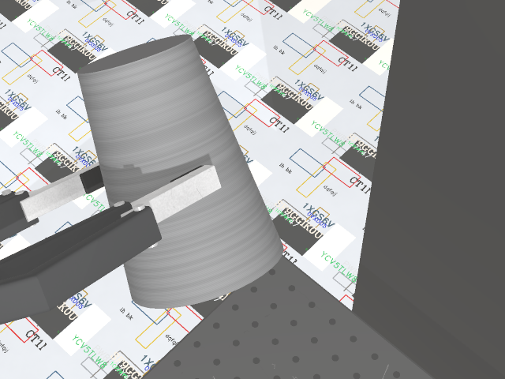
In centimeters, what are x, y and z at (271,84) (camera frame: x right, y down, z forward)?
(3.7, -21.2, 198.2)

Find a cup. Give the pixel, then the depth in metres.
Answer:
[161,142], 0.436 metres

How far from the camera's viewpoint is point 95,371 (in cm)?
166.3

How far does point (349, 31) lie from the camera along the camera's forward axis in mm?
2051

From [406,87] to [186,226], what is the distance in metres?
0.314

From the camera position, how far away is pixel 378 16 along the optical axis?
207.2cm

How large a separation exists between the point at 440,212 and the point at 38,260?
472 millimetres

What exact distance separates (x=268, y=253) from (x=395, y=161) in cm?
34.5

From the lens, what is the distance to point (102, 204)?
1.839m

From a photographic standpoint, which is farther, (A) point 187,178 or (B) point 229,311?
(B) point 229,311

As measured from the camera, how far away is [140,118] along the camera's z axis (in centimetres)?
43.4

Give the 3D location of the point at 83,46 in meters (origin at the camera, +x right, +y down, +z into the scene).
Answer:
(-0.351, -0.297, 2.044)

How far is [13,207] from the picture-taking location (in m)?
0.468

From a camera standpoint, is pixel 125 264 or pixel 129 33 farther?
pixel 129 33

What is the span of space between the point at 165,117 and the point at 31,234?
1424mm

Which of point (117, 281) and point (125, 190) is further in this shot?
point (117, 281)

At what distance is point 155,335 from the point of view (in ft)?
5.562

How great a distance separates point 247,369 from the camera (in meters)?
0.675
